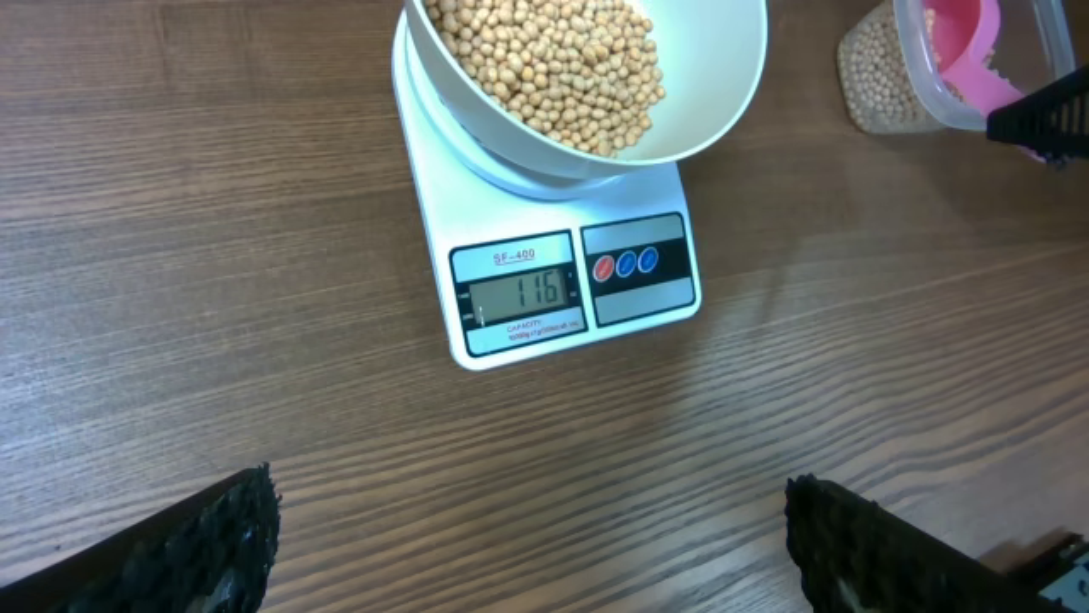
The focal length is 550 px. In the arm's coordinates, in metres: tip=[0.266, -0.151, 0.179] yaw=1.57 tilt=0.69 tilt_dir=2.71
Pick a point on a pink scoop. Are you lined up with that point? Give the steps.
Pink scoop: at (965, 50)
Going straight down, the gripper lands at: (415, 434)
Offset right in the picture ≈ 0.312 m
Offset up in the picture ≈ 0.233 m
Picture right, in the arm's axes = (cos(yaw), sin(yaw)) = (cos(1.57), sin(1.57)) = (0.001, 1.000)
Picture up, in the arm's axes = (-sin(yaw), cos(yaw)) = (-1.000, 0.001)
Move = offset right * picture right + offset up * picture up = 0.312 * (0.001, 1.000) + 0.233 * (-1.000, 0.001) = (-0.233, 0.312) m
Target = tip + move = (0.266, -0.151) + (-0.233, 0.312) = (0.033, 0.161) m
Length of the move = sqrt((-0.233)^2 + 0.312^2) = 0.389 m
Lined up (within 0.02 m)? 0.389 >= 0.02, so no
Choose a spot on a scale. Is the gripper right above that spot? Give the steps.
Scale: at (565, 252)
Going straight down, the gripper lands at: (415, 434)
Offset right in the picture ≈ 0.072 m
Offset up in the picture ≈ 0.095 m
Picture right, in the arm's axes = (cos(yaw), sin(yaw)) = (cos(1.57), sin(1.57)) = (0.001, 1.000)
Picture up, in the arm's axes = (-sin(yaw), cos(yaw)) = (-1.000, 0.001)
Move = offset right * picture right + offset up * picture up = 0.072 * (0.001, 1.000) + 0.095 * (-1.000, 0.001) = (-0.095, 0.072) m
Target = tip + move = (0.266, -0.151) + (-0.095, 0.072) = (0.171, -0.079) m
Length of the move = sqrt((-0.095)^2 + 0.072^2) = 0.119 m
Lined up (within 0.02 m)? 0.119 >= 0.02, so no
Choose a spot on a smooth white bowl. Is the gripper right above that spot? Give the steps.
Smooth white bowl: at (708, 34)
Going straight down, the gripper lands at: (415, 434)
Offset right in the picture ≈ 0.127 m
Offset up in the picture ≈ 0.201 m
Picture right, in the arm's axes = (cos(yaw), sin(yaw)) = (cos(1.57), sin(1.57)) = (0.001, 1.000)
Picture up, in the arm's axes = (-sin(yaw), cos(yaw)) = (-1.000, 0.001)
Move = offset right * picture right + offset up * picture up = 0.127 * (0.001, 1.000) + 0.201 * (-1.000, 0.001) = (-0.201, 0.127) m
Target = tip + move = (0.266, -0.151) + (-0.201, 0.127) = (0.065, -0.024) m
Length of the move = sqrt((-0.201)^2 + 0.127^2) = 0.238 m
Lined up (within 0.02 m)? 0.238 >= 0.02, so no
